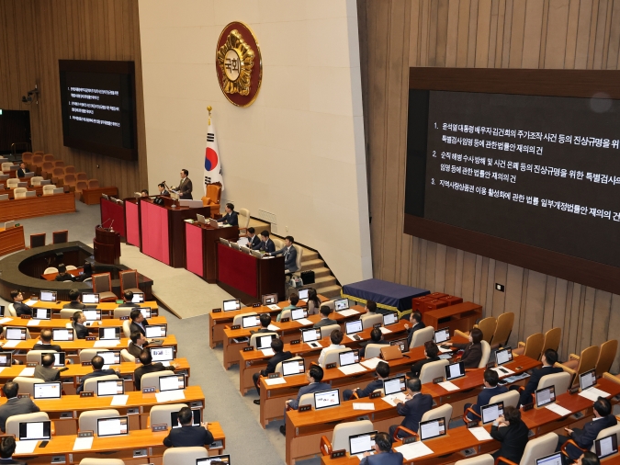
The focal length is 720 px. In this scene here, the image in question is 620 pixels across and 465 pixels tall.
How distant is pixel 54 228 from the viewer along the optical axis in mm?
21368

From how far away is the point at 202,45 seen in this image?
1876cm

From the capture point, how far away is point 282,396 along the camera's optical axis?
9.95m

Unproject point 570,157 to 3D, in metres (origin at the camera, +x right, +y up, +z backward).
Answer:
(3.87, 1.11, -10.72)

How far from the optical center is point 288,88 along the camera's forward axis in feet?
52.9

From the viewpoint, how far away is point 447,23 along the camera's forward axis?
12852 mm

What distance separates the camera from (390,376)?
10567mm

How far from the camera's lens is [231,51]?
17.6m

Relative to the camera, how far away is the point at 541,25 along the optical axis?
36.8 feet

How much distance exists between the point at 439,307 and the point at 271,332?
3275 mm

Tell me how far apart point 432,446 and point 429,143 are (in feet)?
21.8

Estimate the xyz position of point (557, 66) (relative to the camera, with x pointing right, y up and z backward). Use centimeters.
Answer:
(381, 255, -1112)

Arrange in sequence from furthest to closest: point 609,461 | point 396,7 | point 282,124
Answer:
point 282,124
point 396,7
point 609,461

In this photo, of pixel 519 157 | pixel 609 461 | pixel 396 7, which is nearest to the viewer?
pixel 609 461

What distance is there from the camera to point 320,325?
11.9 meters

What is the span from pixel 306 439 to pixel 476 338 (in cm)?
300

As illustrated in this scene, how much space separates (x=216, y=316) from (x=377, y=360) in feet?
11.4

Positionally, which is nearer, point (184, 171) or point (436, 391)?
point (436, 391)

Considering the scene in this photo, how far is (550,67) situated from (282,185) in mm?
7339

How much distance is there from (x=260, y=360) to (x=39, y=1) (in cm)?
2149

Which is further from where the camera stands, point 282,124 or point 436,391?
point 282,124

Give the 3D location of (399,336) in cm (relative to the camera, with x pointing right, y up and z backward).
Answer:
(149, -174, -1208)

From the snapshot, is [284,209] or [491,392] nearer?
[491,392]
